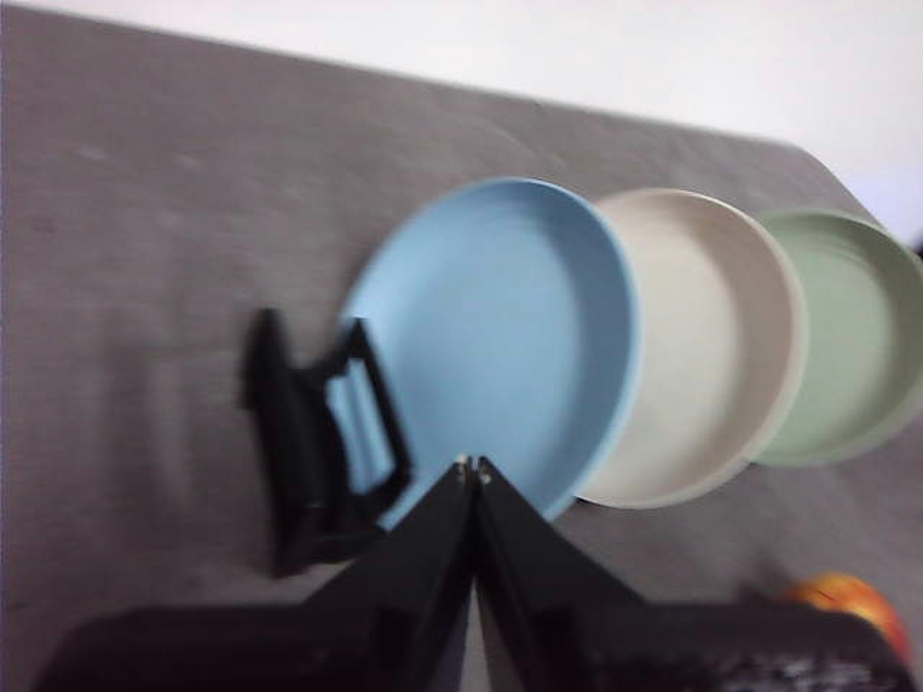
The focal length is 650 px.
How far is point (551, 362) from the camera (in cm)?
34.6
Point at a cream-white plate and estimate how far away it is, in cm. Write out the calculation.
Position in the image: (710, 346)
Edges: (687, 499), (705, 197)
Apparent span = √((705 − 687)² + (499 − 197)²) = 303 px
True span ≈ 18.3 cm
Depth = focal length × true span ÷ apparent span = 650 × 18.3 ÷ 303 = 39.3 cm
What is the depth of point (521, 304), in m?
0.366
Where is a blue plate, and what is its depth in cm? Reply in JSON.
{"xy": [498, 339], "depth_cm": 36.9}
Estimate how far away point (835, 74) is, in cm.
97.3
